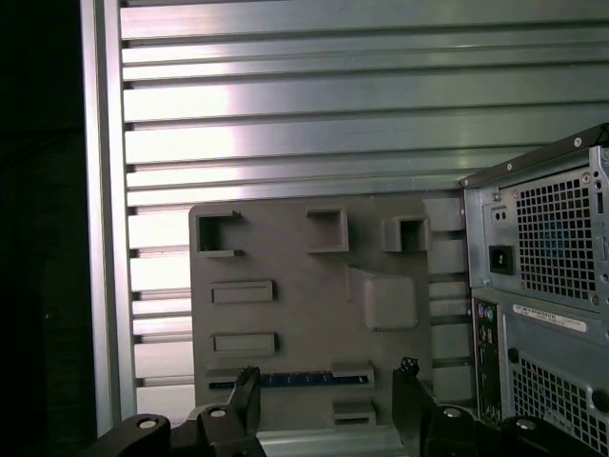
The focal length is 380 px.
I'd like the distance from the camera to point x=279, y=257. Approx. 13.5 in.
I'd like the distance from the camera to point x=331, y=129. Approx. 14.0 in.
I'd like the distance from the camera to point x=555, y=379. Approx. 9.2 in.
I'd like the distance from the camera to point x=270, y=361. Approx. 13.4 in.
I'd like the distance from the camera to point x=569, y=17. Approx. 14.3 in.
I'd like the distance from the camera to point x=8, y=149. Approx. 43.9 in.
